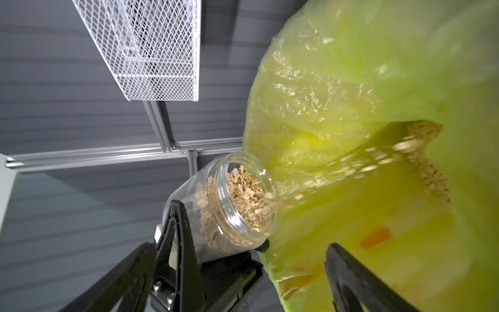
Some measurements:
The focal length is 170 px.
[request] Sideways adjustment for the yellow-green bag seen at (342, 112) (mm)? Answer in a sentence.
[reply] That's 97 mm to the right.
[request] Right or left: which way to slide the gripper toward the jar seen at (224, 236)? Tell me briefly.
[reply] Hmm, left.
[request] In the wrist-mounted camera's picture, how far above or below the tool's aim does the yellow-green bag appear (mm)? Answer in a sentence.
[reply] Move 45 mm up.
[request] How far in the gripper's pointing direction does the yellow-green bag lie beyond the fingertips (mm)? Tell me briefly.
[reply] 108 mm along the approach axis.
[request] How far forward must the end effector still travel before its fingertips draw level with the jar (mm)? Tell me briefly.
[reply] 35 mm from the fingertips.
